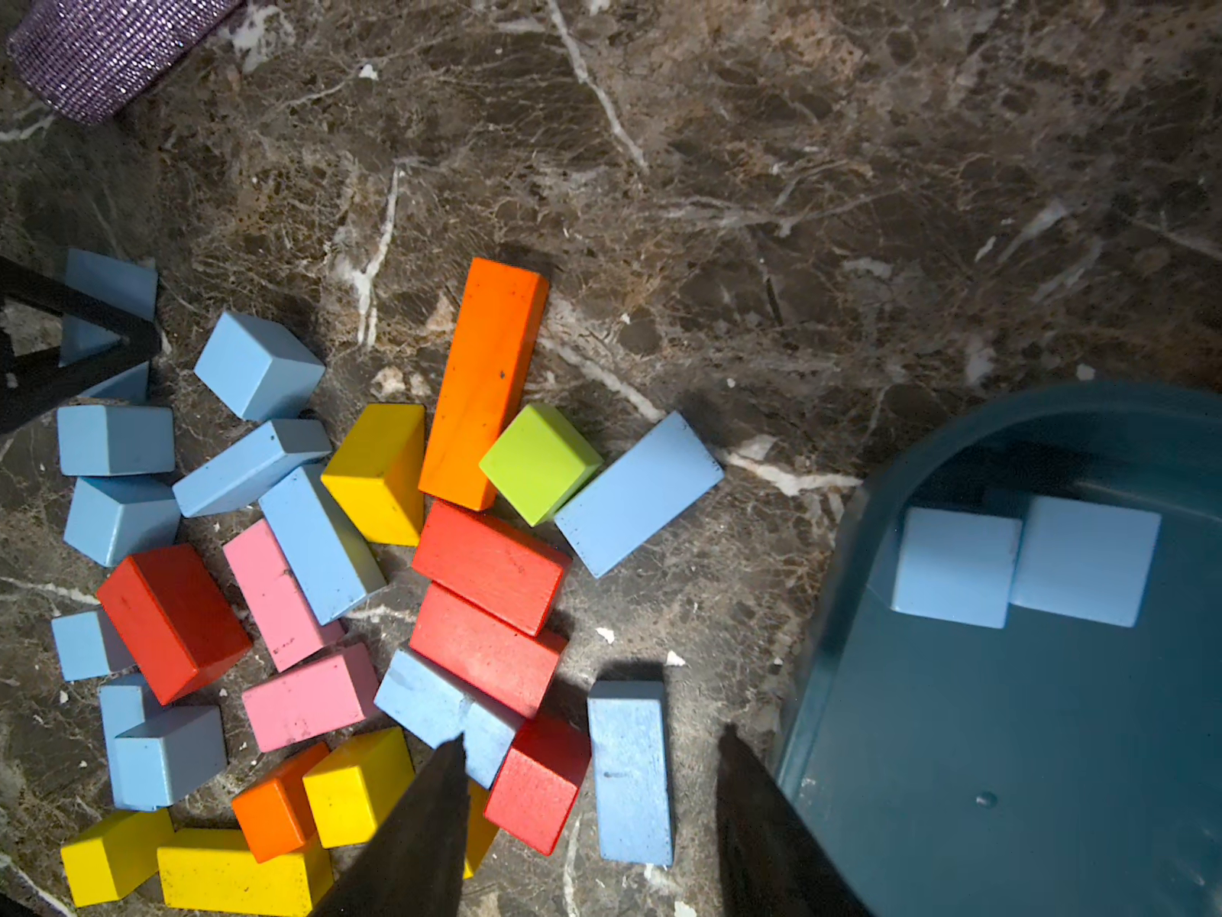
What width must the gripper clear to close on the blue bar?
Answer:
The true width of the blue bar is 2.9 cm.
